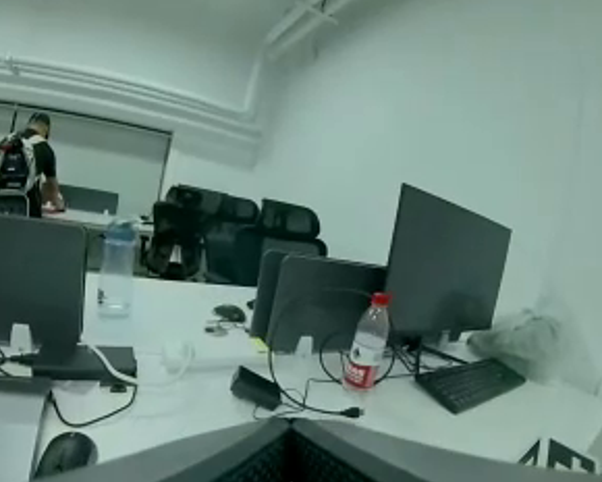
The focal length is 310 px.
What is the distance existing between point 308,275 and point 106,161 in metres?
3.384

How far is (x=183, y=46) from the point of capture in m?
2.887

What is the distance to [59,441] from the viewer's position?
0.891ft

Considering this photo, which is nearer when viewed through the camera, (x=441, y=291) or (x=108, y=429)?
(x=108, y=429)

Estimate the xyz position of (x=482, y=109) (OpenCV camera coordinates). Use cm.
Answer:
(89.8, -66.2, 139.0)

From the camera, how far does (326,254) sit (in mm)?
1667

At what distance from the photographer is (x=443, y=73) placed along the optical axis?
1623mm

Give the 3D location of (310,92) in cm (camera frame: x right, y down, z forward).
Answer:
(9.6, -143.6, 289.1)

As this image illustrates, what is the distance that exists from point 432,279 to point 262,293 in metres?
0.437

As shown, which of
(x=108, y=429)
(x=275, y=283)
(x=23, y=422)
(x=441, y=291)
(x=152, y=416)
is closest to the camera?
(x=23, y=422)

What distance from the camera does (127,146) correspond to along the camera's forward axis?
3.192 m

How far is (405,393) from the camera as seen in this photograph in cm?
65.5

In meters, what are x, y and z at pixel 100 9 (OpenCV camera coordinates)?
(-1.958, -2.362, 2.417)

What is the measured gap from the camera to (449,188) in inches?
59.34

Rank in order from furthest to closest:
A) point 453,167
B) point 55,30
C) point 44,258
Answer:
point 55,30 → point 453,167 → point 44,258

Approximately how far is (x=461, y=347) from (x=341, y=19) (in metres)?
2.946

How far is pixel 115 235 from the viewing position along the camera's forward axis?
692mm

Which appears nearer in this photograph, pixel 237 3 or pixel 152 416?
pixel 152 416

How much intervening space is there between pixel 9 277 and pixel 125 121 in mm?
3313

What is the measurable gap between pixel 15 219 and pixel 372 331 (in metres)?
0.684

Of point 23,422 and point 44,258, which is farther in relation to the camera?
point 44,258

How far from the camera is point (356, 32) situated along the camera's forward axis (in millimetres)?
2409

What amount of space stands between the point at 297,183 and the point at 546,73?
2.021m
